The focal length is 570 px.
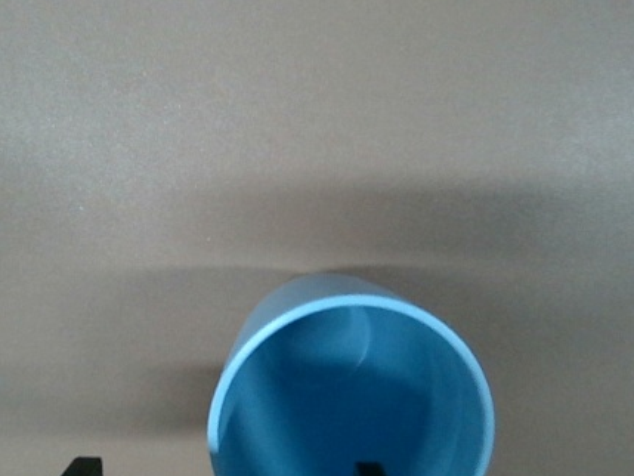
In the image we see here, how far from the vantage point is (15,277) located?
0.242 meters

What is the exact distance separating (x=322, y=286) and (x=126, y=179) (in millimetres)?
107

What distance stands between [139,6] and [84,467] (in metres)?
0.183

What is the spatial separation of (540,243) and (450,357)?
11.1 cm

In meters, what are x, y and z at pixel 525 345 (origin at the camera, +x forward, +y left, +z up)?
(0.269, -0.095, -0.050)

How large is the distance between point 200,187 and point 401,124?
90mm

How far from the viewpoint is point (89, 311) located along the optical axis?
0.247m

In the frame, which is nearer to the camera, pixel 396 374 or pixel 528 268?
pixel 396 374

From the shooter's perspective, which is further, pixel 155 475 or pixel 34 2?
pixel 155 475

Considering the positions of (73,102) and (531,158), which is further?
(531,158)

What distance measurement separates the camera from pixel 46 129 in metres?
0.238

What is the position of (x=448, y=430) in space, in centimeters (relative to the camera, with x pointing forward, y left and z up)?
(18.2, -4.2, -6.2)

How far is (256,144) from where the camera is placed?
247 millimetres

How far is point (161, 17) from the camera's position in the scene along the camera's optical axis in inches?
9.38

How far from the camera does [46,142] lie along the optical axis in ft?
0.781

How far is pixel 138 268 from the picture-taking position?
0.812ft

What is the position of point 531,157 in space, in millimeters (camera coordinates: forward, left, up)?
(260, -92, 34)

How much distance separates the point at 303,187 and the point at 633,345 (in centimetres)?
16.9

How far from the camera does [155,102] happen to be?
0.792 ft

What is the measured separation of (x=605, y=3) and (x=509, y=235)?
0.101m

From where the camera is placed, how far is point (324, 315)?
0.842 feet
